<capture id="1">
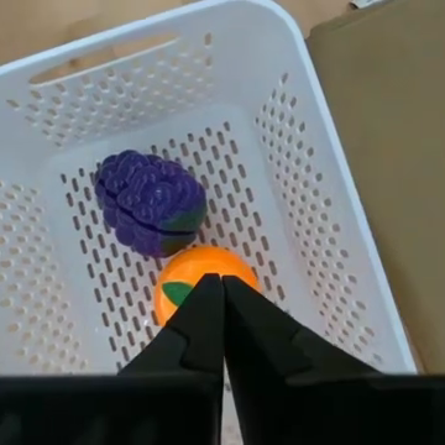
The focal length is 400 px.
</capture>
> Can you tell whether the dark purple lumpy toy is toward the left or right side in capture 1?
Left
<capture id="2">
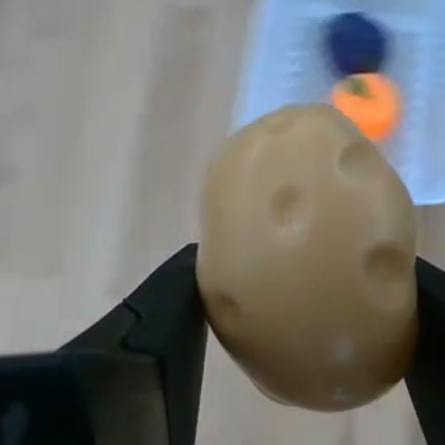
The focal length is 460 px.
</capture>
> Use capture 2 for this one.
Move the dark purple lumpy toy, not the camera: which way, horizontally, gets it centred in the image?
Left
